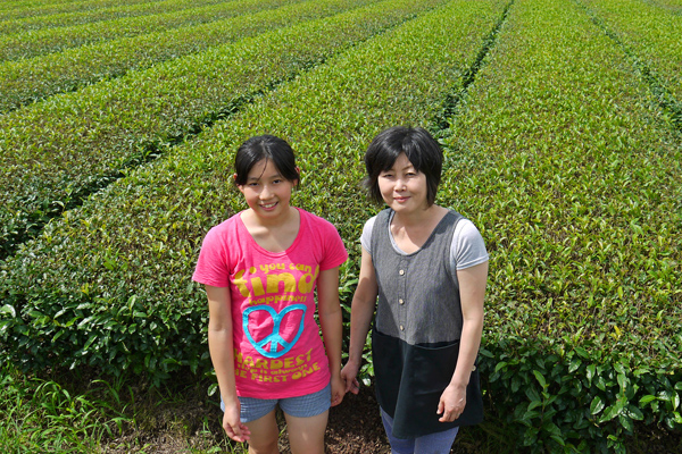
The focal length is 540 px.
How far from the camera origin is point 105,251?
348cm

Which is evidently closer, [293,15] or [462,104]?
[462,104]

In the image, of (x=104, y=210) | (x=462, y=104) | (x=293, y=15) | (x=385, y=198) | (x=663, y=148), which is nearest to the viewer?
(x=385, y=198)

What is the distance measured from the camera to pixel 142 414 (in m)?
3.39

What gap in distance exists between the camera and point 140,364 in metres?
3.30

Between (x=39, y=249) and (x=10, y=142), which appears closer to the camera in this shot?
(x=39, y=249)

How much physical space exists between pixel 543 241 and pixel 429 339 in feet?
5.43

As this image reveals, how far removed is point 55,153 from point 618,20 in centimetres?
1523

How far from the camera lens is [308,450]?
2305mm

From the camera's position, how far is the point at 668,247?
329 cm

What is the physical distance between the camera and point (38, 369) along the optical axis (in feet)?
11.8

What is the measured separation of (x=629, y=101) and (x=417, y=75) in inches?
117

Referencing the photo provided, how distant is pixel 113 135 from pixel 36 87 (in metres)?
3.42

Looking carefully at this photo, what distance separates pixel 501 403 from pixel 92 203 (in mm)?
3417

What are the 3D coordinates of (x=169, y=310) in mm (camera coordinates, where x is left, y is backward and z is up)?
(967, -3033, -472)

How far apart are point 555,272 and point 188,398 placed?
7.97 feet

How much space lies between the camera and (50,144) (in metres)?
5.68

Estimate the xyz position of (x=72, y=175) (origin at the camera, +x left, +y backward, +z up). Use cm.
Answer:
(265, -529, 51)

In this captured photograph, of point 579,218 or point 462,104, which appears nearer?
point 579,218

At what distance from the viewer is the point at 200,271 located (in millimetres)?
2076

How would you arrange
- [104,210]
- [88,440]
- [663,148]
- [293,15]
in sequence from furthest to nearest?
[293,15] > [663,148] > [104,210] > [88,440]

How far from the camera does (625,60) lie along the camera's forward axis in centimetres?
980

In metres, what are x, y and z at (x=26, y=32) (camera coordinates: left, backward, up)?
(8.55, -14.59, 5.30)
